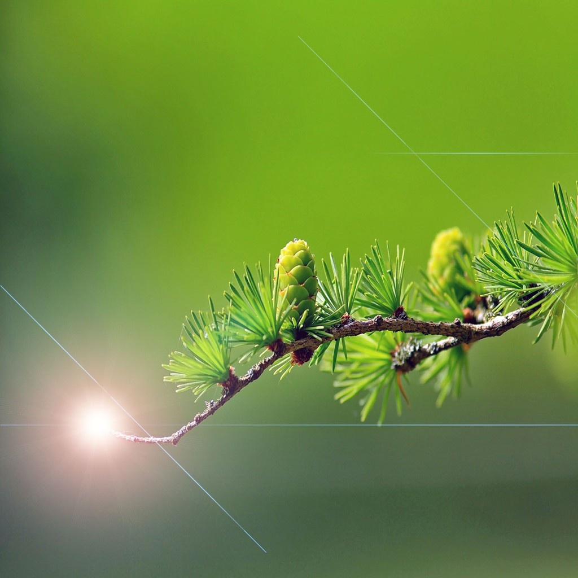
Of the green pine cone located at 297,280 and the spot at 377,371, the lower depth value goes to the green pine cone located at 297,280.
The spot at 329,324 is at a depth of 11.2 in.
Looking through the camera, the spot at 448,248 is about 15.3 in away.
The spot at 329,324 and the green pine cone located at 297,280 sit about 0.8 in from each other.
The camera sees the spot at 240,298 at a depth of 11.2 in.
